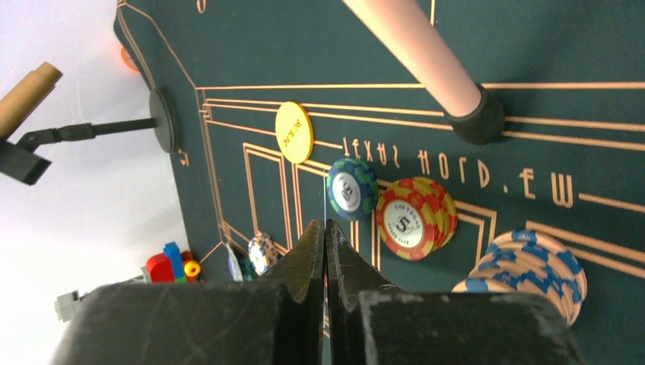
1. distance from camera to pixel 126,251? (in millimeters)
~663 mm
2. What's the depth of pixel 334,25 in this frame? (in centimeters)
~20.1 cm
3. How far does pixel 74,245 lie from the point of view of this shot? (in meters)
~0.604 m
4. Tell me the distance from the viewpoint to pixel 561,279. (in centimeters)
~12.5 cm
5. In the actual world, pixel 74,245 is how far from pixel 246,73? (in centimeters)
~54.0 cm
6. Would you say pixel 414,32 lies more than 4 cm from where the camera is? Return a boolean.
True
